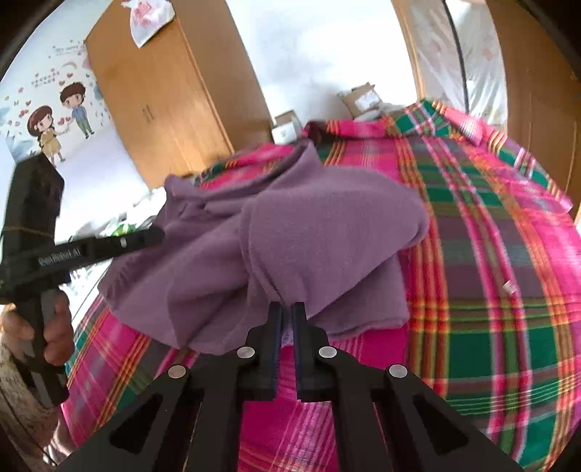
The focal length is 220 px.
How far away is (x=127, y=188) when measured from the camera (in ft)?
3.906

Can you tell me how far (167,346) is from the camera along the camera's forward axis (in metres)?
0.187

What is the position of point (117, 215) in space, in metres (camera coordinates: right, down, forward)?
(-1.129, -0.224, 1.136)

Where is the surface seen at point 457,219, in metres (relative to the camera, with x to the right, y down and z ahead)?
(0.181, -0.033, 0.191)

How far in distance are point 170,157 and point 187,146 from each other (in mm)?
167

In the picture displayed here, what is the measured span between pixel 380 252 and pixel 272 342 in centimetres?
9.1

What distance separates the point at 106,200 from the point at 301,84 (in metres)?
1.430

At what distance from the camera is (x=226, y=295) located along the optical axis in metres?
0.175

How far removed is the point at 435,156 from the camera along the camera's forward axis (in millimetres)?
298

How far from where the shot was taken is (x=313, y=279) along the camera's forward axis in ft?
0.423

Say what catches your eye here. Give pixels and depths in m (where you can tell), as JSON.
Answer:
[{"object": "plaid cover", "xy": [508, 291]}, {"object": "purple garment", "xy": [326, 232], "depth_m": 0.132}, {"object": "wooden wardrobe", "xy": [171, 94], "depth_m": 0.785}]

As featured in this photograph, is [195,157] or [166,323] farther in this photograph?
[195,157]

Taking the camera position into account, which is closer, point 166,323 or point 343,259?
point 343,259

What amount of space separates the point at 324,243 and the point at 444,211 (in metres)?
0.173

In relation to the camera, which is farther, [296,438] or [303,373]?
[296,438]

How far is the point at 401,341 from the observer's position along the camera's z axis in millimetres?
132

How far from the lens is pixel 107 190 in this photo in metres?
1.047

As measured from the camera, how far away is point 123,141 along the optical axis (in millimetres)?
1058
